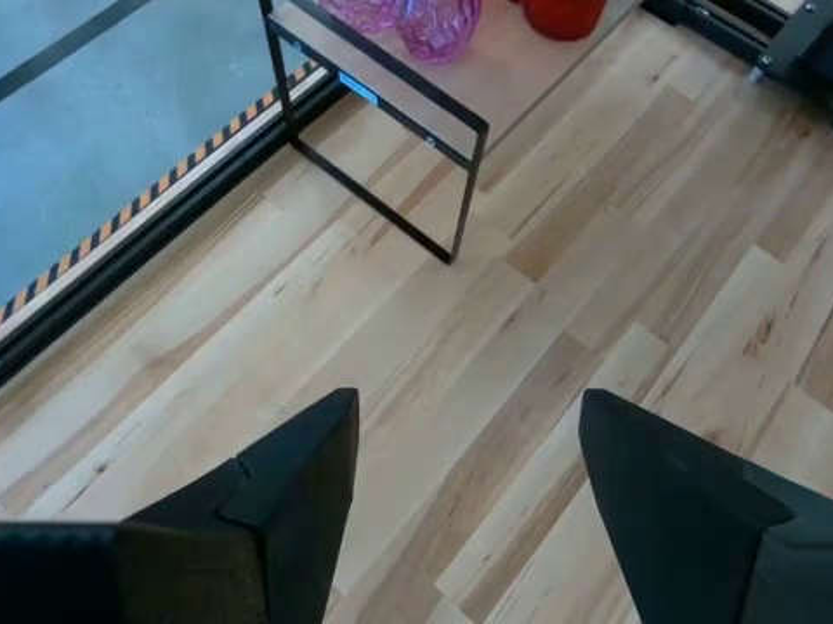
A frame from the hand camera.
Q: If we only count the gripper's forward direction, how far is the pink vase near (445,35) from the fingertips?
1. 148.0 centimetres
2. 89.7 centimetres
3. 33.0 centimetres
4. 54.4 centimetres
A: 3
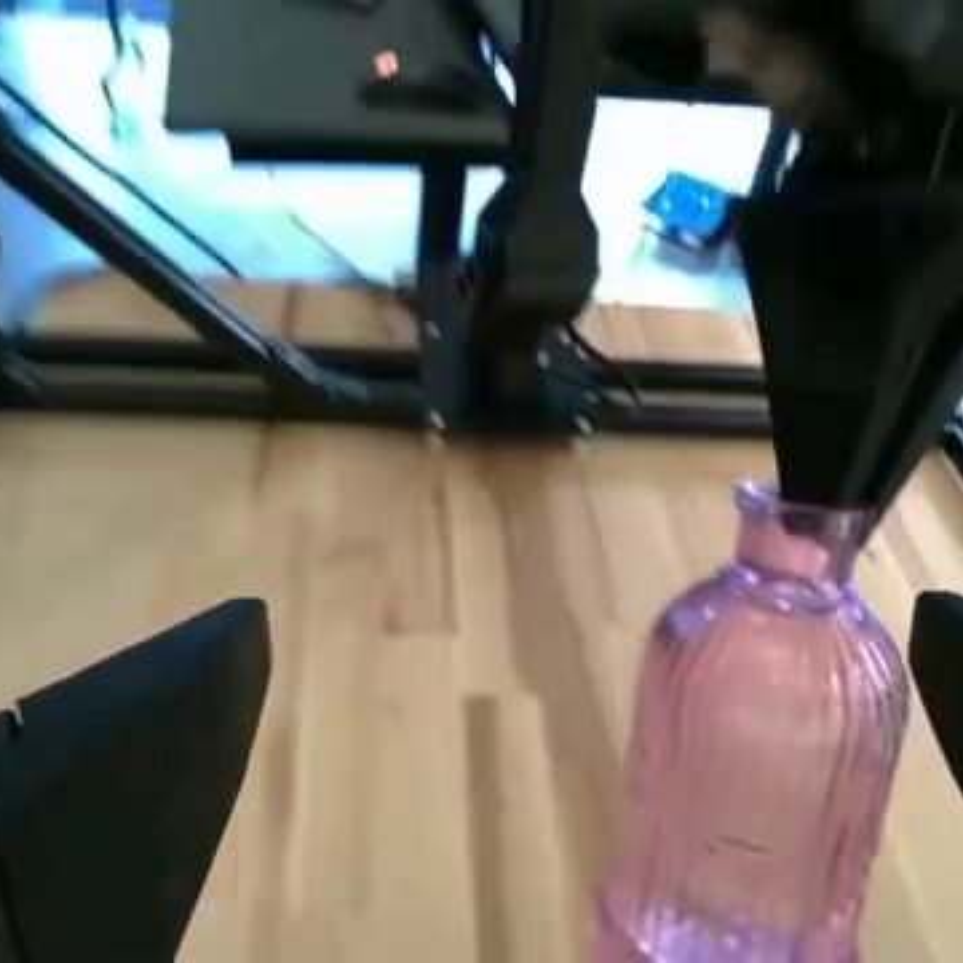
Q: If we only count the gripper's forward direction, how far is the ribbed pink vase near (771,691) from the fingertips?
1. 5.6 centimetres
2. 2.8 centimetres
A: 1
